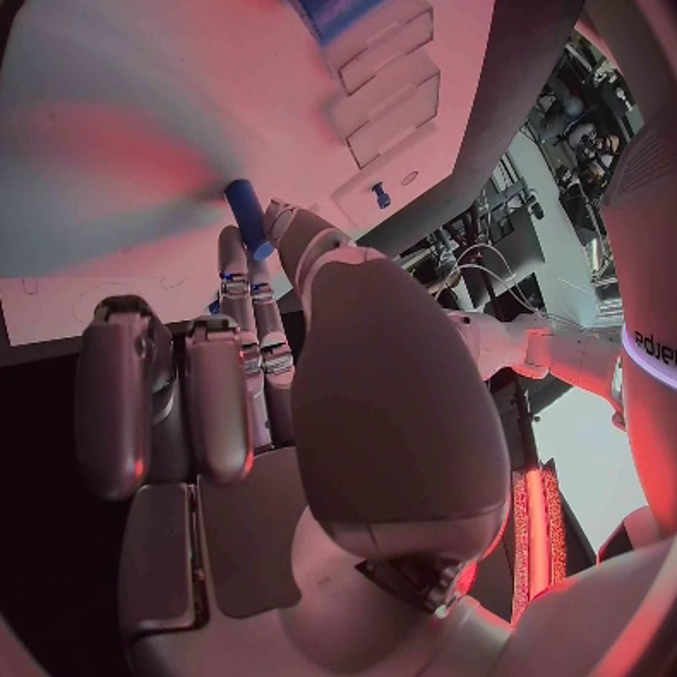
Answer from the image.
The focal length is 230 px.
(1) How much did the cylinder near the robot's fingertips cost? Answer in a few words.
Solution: Can't tell from the photo.
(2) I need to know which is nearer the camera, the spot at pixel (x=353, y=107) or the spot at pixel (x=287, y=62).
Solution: the spot at pixel (x=287, y=62)
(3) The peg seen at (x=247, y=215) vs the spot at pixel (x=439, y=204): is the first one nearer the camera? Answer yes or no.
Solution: yes
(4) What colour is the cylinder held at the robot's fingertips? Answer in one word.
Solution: Blue
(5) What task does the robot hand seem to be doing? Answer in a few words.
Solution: Gripping a small cylinder.
